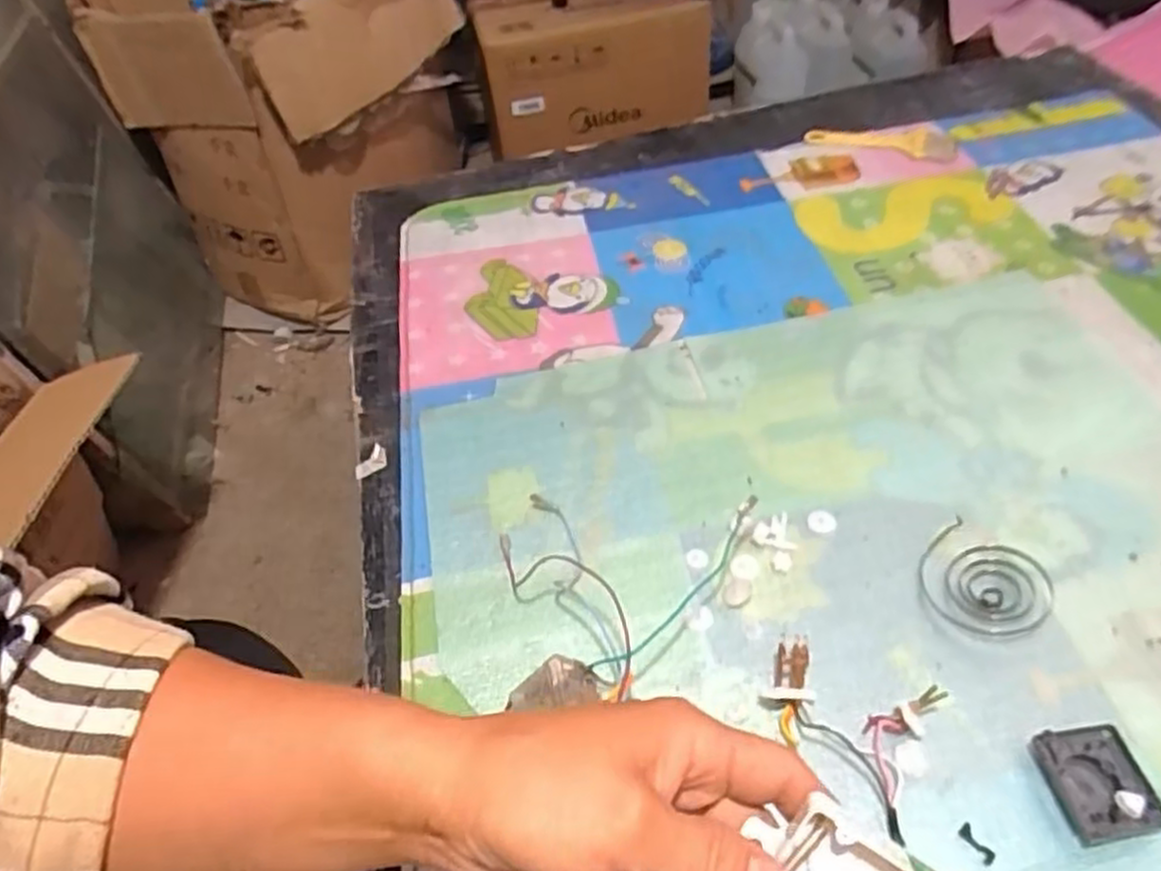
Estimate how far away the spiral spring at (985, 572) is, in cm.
51.7
